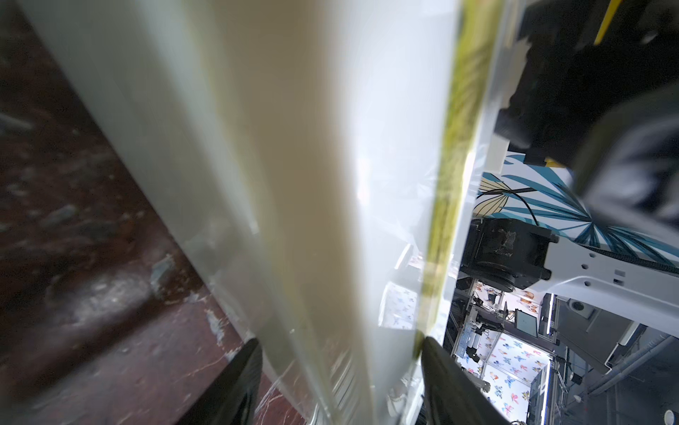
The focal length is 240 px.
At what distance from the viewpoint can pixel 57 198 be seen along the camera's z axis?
63 mm

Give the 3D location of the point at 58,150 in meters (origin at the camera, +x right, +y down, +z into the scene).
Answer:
(-0.072, -0.015, 0.061)

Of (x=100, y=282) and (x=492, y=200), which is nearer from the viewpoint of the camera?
(x=100, y=282)

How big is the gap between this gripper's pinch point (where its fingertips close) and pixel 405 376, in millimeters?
38

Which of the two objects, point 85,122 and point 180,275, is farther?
point 180,275

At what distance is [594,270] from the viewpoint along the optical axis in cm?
27.7

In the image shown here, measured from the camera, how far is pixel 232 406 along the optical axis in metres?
0.07

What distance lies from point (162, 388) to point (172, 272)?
1.98 inches

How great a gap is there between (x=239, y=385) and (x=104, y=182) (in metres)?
0.07

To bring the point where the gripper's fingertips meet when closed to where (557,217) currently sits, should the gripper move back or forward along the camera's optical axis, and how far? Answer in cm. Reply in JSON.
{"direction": "forward", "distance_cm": 49.2}

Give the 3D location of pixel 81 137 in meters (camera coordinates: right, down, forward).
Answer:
(-0.069, -0.019, 0.064)

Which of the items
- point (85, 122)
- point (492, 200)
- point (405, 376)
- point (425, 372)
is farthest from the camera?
point (492, 200)

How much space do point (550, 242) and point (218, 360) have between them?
0.38 metres

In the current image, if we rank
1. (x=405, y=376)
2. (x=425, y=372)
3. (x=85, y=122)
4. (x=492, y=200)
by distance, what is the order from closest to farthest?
(x=85, y=122) → (x=425, y=372) → (x=405, y=376) → (x=492, y=200)

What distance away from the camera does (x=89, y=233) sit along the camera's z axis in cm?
7.0

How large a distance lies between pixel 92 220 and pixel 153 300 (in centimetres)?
3.5

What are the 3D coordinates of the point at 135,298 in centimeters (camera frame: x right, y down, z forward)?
(-7.2, 2.9, 8.4)

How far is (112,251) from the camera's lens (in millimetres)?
75

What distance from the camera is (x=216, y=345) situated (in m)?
0.12

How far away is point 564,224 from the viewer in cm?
58.5

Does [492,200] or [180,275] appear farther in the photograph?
[492,200]

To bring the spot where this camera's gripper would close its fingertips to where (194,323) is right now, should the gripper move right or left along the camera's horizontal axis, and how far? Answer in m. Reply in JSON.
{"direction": "left", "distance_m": 0.064}

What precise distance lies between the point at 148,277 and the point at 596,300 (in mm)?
427

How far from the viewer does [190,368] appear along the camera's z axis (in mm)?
109

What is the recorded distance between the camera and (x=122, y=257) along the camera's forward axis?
3.06 inches

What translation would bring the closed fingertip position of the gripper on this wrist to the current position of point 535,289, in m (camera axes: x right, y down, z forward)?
(0.253, 0.043, 0.209)
